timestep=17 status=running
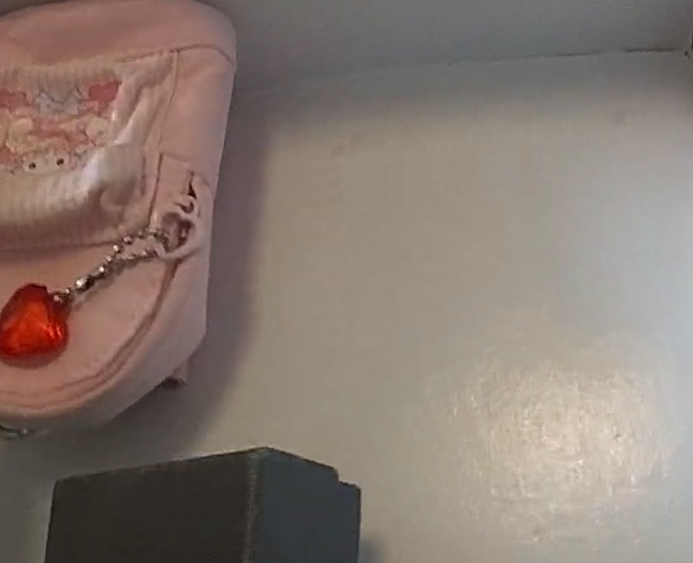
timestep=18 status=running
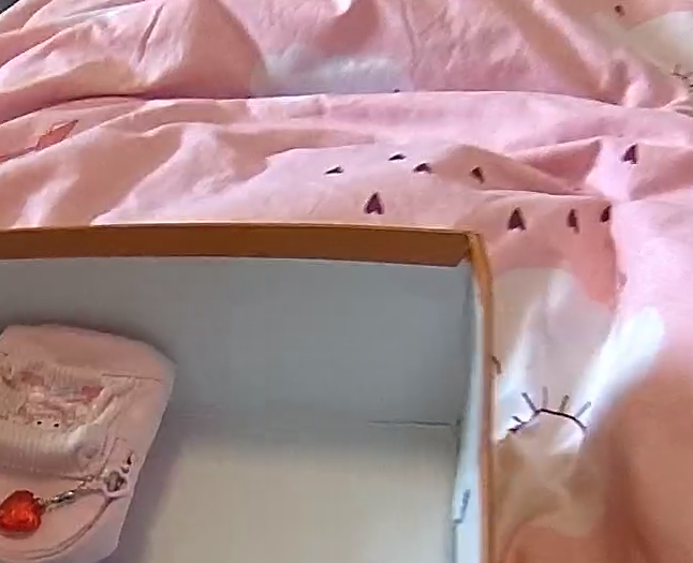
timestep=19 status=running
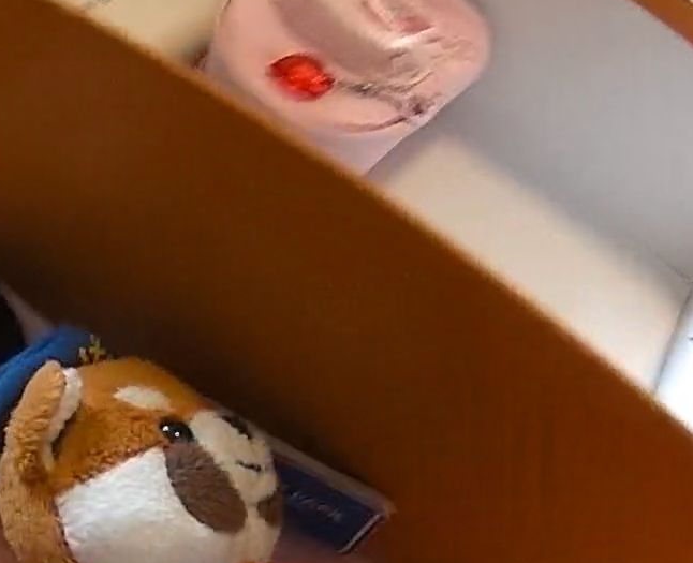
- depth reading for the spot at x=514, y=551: 19.0 cm
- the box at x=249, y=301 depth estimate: 18.5 cm
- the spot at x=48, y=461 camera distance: 15.2 cm
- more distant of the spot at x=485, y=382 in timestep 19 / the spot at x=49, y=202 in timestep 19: the spot at x=49, y=202 in timestep 19
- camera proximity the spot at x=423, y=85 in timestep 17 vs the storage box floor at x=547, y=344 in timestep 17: the storage box floor at x=547, y=344 in timestep 17
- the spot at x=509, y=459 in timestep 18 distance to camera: 36.8 cm
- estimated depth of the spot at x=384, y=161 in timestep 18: 48.8 cm
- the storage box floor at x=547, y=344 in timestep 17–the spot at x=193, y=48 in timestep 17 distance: 12.0 cm
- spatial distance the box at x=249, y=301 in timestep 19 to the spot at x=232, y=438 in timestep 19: 3.2 cm
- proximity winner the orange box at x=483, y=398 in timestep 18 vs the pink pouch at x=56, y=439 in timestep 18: the orange box
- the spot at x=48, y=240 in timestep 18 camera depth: 33.7 cm
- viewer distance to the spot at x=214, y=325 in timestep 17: 22.5 cm
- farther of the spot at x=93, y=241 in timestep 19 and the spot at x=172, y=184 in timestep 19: the spot at x=93, y=241 in timestep 19
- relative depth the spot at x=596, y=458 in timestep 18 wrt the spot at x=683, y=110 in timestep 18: -23.1 cm
